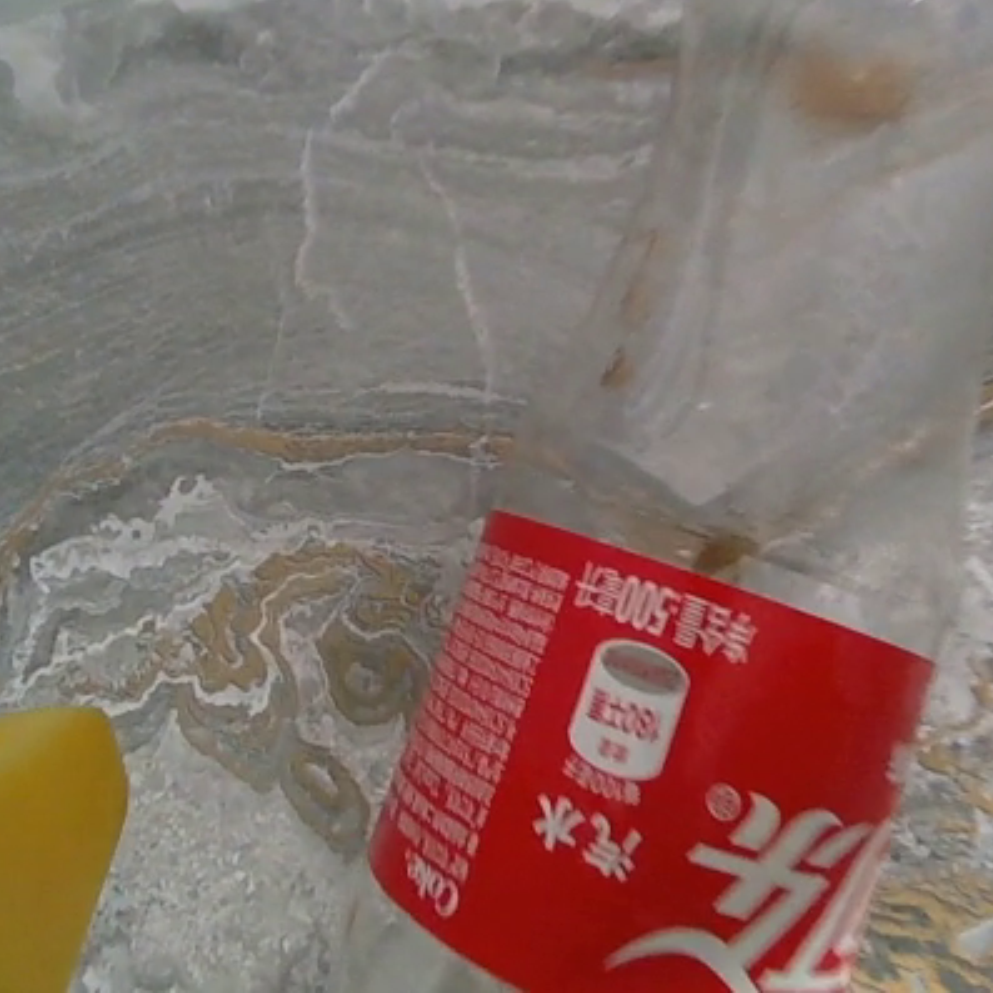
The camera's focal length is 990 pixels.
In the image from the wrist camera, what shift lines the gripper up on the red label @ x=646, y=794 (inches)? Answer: Jog 0.2 inches to the right and 0.3 inches down.
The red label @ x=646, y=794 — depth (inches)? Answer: About 3.9 inches.
